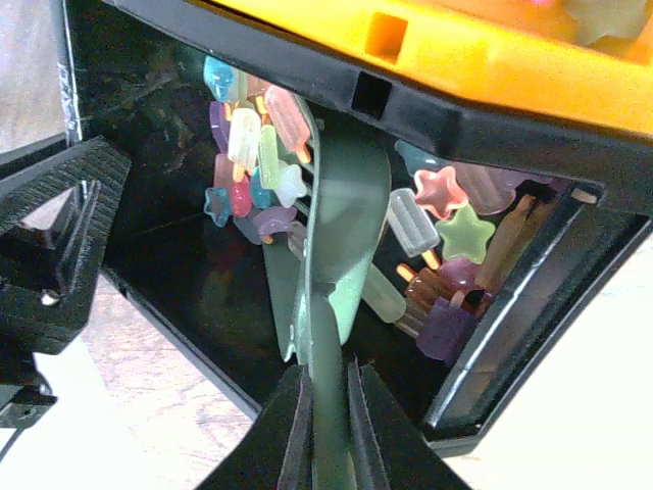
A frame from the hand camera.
Operator: Point (x=598, y=250) and point (x=165, y=264): which is further from the camera?
[A] point (x=598, y=250) [B] point (x=165, y=264)
Robot: [B] point (x=165, y=264)
Operator: Report the depth value at point (x=228, y=34).
[A] 83 millimetres [B] 52 millimetres
Robot: [A] 83 millimetres
Operator: the depth at point (x=72, y=254)?
[A] 161 millimetres [B] 100 millimetres
Robot: [A] 161 millimetres
